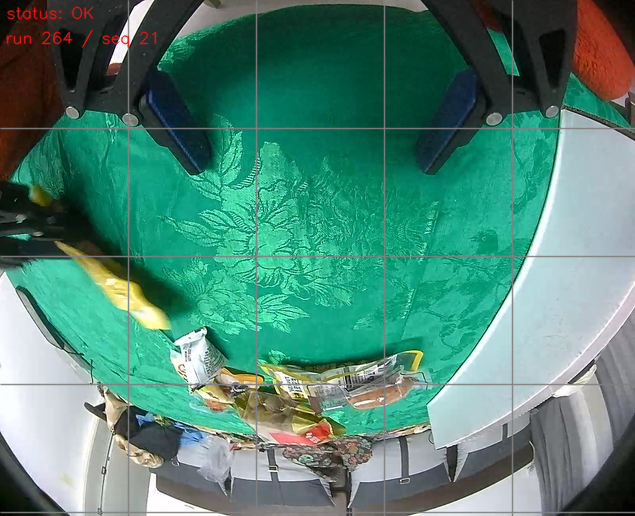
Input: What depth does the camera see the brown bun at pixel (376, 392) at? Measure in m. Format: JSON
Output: {"value_m": 0.194}
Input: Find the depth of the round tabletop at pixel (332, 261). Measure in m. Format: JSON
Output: {"value_m": 0.153}
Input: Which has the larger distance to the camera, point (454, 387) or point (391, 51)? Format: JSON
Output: {"value": "point (454, 387)"}
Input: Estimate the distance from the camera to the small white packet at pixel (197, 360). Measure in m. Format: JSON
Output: {"value_m": 0.184}
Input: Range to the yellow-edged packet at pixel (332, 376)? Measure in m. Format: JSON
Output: {"value_m": 0.208}
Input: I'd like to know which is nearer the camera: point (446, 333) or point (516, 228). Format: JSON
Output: {"value": "point (516, 228)"}
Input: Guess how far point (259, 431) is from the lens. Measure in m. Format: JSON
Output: {"value_m": 0.231}
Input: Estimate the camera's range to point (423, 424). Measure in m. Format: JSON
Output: {"value_m": 0.779}
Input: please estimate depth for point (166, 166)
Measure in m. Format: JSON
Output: {"value_m": 0.114}
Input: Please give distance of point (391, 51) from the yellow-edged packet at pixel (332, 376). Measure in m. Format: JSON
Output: {"value_m": 0.248}
